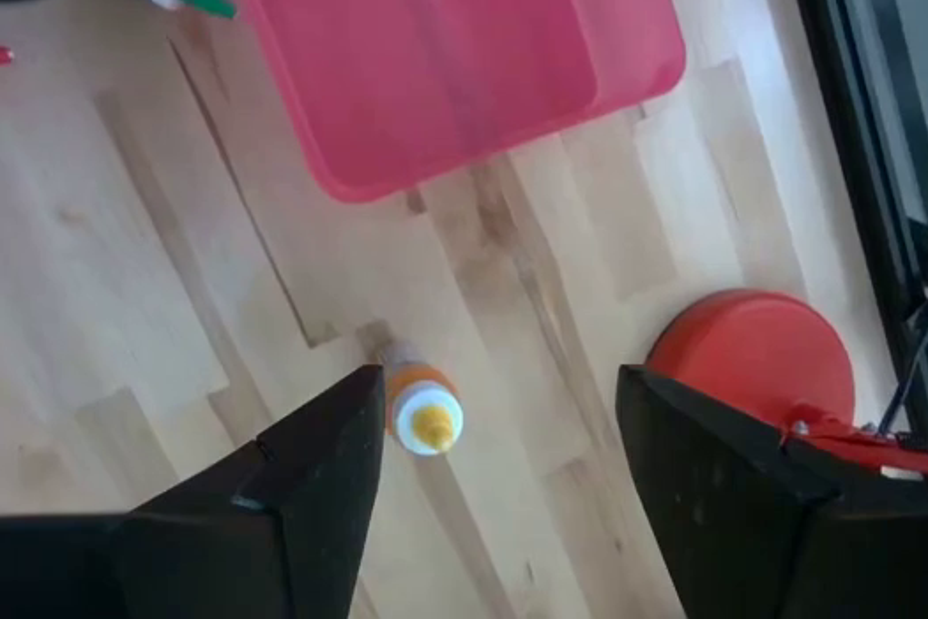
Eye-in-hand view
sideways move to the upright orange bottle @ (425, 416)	Left by 2.4 cm.
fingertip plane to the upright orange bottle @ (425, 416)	9.7 cm.
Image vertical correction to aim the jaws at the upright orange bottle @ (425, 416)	Down.
